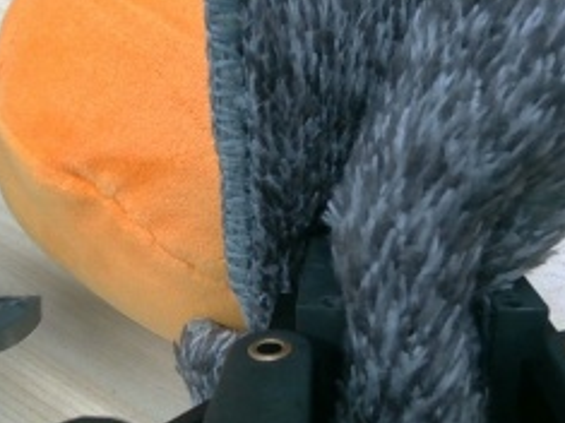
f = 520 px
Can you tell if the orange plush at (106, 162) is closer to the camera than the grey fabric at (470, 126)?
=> No
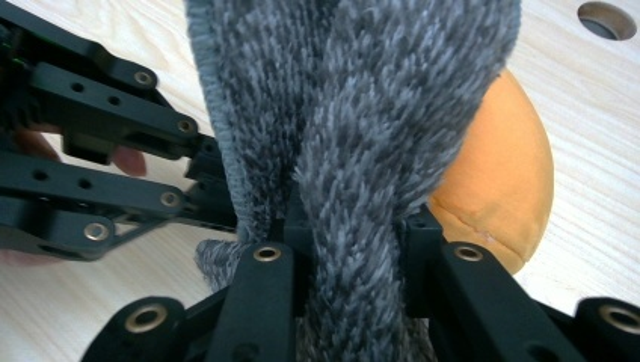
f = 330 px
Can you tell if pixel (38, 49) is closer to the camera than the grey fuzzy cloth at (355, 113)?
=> No
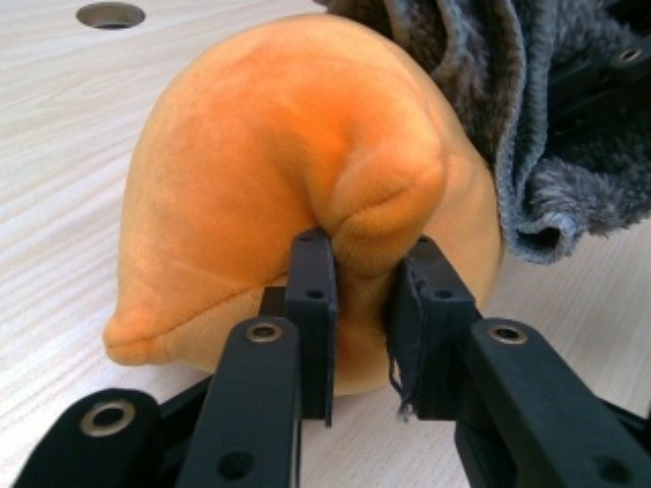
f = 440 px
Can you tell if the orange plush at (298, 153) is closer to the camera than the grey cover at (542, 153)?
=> Yes
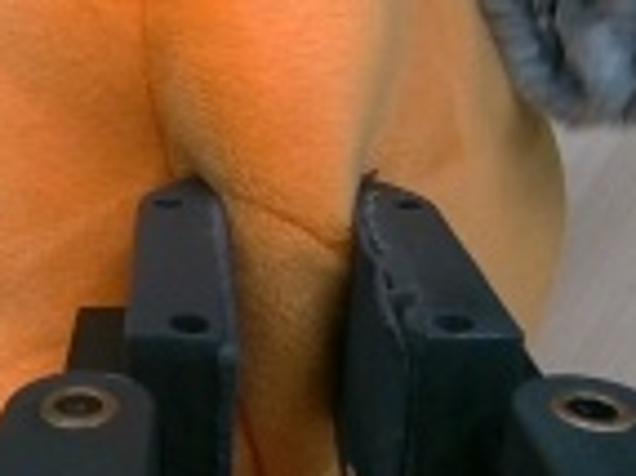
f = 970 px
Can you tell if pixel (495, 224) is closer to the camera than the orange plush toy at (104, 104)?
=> No
